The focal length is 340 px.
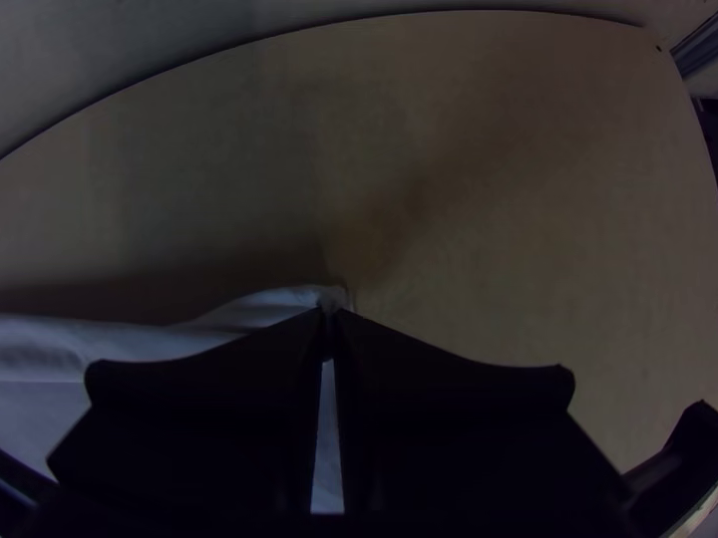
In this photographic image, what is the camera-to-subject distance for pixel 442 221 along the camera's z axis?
150 millimetres

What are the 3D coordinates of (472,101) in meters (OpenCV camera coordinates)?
(0.058, -0.081, 0.149)

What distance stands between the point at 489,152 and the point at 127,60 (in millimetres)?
208

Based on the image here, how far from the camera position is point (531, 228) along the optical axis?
0.152 m

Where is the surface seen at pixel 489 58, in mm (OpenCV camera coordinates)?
(73, -110, 149)

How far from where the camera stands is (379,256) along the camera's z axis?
149 millimetres

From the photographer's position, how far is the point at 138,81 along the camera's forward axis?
0.148 meters

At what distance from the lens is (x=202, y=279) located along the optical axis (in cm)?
14.6

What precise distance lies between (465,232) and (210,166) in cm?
12.2

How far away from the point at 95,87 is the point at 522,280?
268 millimetres

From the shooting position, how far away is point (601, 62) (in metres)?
0.152

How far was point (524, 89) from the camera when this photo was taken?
0.150 m

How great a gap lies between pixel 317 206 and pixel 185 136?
7.6cm

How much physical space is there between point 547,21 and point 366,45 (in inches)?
4.97

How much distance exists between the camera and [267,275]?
0.148 metres

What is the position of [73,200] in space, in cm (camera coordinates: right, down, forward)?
(-16.1, -3.4, 14.2)

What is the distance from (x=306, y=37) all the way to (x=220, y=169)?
0.083 meters

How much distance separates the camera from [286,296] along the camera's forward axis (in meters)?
0.143
